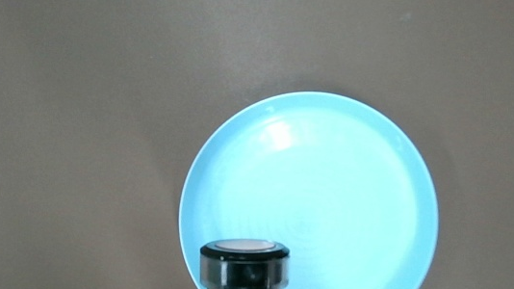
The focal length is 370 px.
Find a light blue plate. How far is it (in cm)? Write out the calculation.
Pixel: (308, 170)
Opposite edges: (193, 163), (430, 259)
Size in the image = √((430 - 193)² + (259 - 163)²) = 256 px
Physical size ≈ 18.4 cm
Depth = focal length · physical size / size in the image = 370 · 18.4 / 256 = 26.6 cm
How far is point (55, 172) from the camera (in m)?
0.28
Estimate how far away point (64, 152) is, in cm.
27.9
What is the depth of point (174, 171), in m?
0.28
